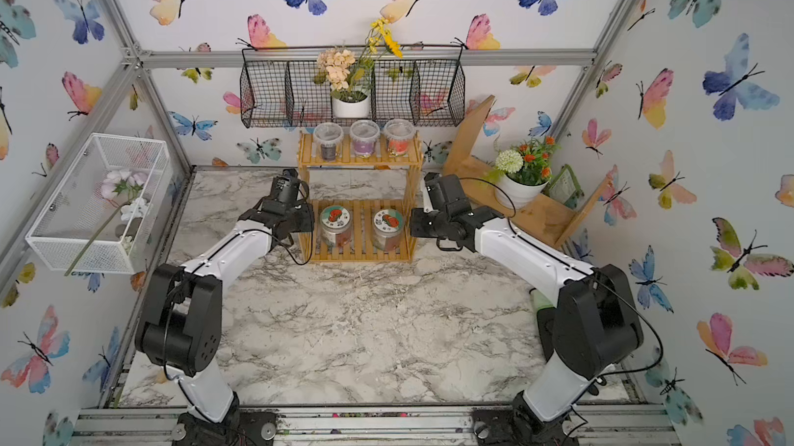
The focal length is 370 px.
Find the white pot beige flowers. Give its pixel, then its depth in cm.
(350, 77), 88.3 cm
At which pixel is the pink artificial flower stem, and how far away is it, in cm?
(120, 186), 75.8 cm
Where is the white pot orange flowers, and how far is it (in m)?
(521, 177), 0.973 m
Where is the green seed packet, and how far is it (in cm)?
(566, 188), 111.9 cm
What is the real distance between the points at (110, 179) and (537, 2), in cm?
103.0
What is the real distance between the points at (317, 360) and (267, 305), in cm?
18.8
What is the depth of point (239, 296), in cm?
95.3
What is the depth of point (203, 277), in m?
0.492
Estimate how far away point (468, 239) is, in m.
0.655
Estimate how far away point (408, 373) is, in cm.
83.1
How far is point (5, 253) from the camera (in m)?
0.566
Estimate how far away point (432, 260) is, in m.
1.016
